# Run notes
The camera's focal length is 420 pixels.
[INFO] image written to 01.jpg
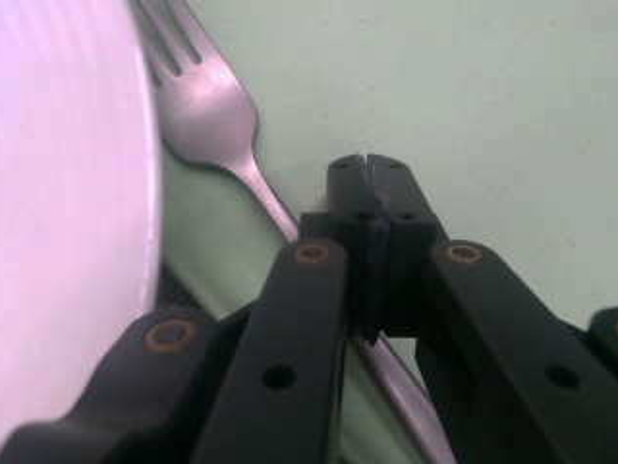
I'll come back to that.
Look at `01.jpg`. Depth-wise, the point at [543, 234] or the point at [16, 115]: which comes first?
the point at [16, 115]
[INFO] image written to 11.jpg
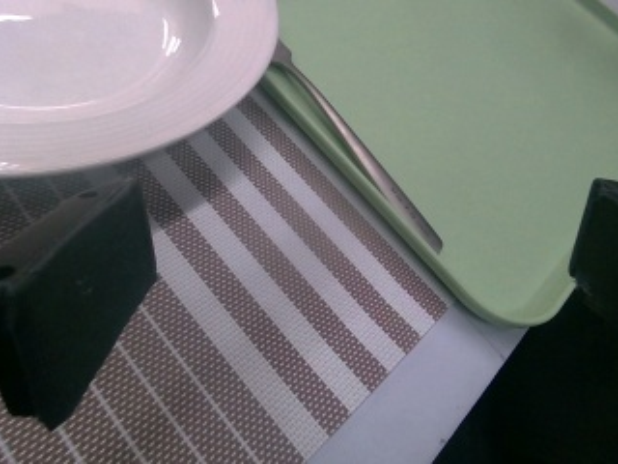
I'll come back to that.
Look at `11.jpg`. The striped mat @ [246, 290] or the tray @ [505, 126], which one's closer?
the striped mat
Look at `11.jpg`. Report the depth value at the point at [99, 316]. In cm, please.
7.2 cm
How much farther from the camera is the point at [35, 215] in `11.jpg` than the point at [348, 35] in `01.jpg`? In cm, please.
4.9 cm
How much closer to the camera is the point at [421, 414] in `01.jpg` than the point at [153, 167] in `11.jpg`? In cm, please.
8.0 cm
